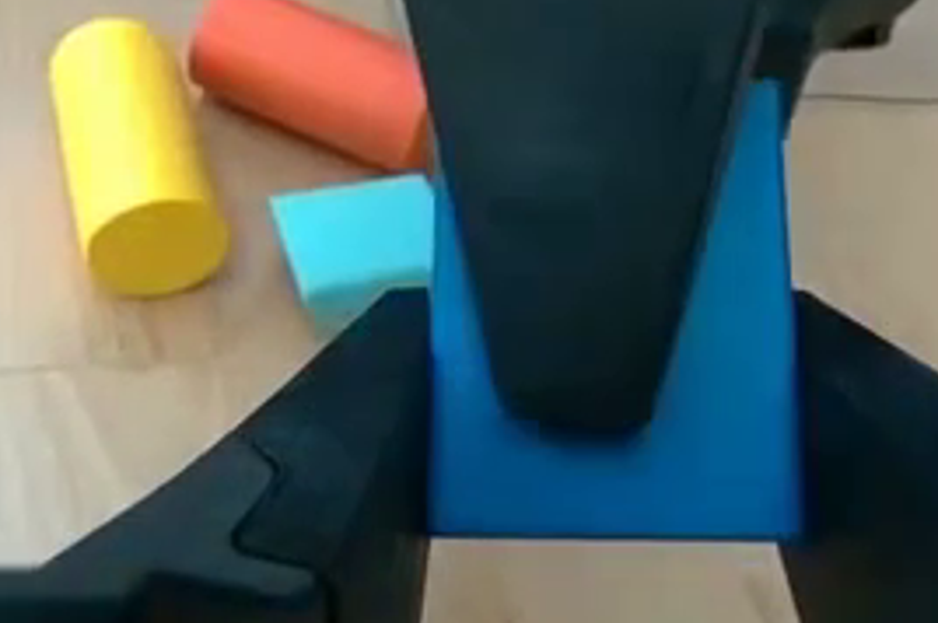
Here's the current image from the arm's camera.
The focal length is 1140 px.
Before I do anything, I need to know how wide the yellow cylinder located at x=145, y=208 is. Report lengths in cm. Answer in a sentence. Edge to edge, the yellow cylinder located at x=145, y=208 spans 2.7 cm.
Pick the farther one: the orange cylinder located at x=292, y=64 or the yellow cylinder located at x=145, y=208. Answer in a sentence. Of the orange cylinder located at x=292, y=64 and the yellow cylinder located at x=145, y=208, the camera is farther from the orange cylinder.
Of the light-blue block located at x=355, y=229 and the blue block located at x=705, y=481, which has the smaller depth? Answer in a sentence. Looking at the light-blue block located at x=355, y=229 and the blue block located at x=705, y=481, what sits nearer the lens is the blue block.
